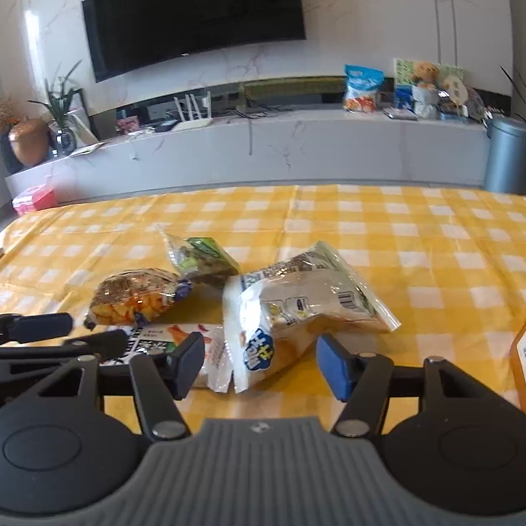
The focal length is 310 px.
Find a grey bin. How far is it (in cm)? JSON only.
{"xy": [515, 141], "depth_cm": 92.3}
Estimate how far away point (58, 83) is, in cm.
144.7
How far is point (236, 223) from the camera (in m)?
0.383
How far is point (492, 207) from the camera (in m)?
0.352
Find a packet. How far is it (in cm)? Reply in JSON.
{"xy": [277, 308], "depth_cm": 19.5}
